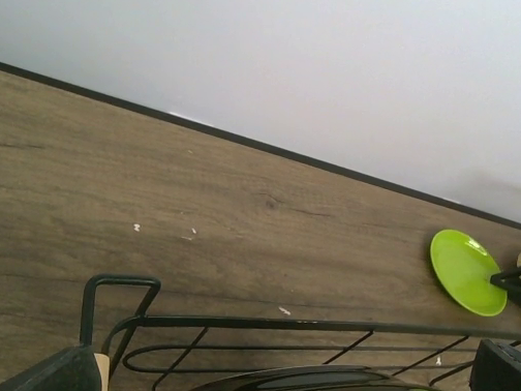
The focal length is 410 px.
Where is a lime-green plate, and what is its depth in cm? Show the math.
Position in the image: (463, 266)
Opposite edges: (436, 235), (501, 310)
Apparent span = sqrt((501 - 436)**2 + (310 - 235)**2) = 99 px
Real span ~ 15.4 cm
Depth = focal length * real span / apparent span = 410 * 15.4 / 99 = 63.8 cm
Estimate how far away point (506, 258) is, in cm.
76.4
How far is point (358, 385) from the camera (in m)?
0.203
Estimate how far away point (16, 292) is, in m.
0.330
